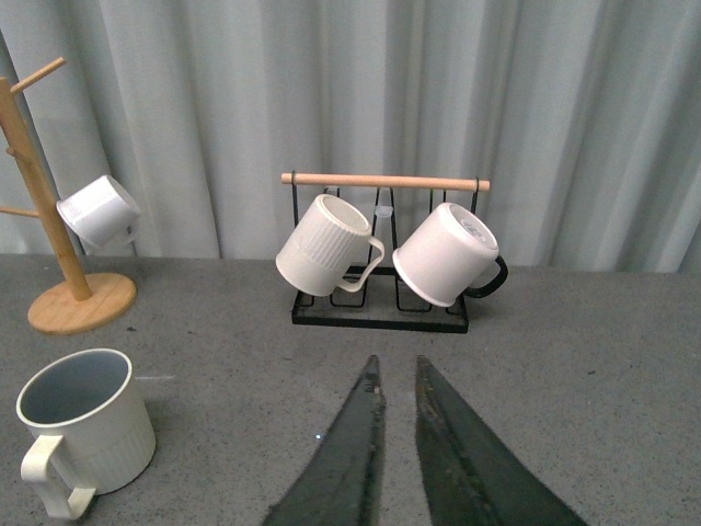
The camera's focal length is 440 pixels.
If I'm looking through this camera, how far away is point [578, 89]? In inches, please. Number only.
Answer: 21.8
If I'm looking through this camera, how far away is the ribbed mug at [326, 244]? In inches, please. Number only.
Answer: 18.9
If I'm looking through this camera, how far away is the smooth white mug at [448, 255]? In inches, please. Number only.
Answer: 18.2
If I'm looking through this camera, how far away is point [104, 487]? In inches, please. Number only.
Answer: 14.0
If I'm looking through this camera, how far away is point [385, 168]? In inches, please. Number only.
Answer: 24.5
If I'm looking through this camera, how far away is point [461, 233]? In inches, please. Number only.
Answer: 17.9
